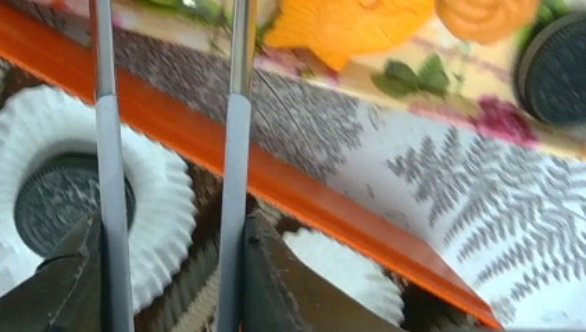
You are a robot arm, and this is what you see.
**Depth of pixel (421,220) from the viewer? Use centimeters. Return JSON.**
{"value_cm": 28.6}

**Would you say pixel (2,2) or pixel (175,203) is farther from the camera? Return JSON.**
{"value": "pixel (175,203)"}

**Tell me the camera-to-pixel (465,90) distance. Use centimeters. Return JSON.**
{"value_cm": 26.5}

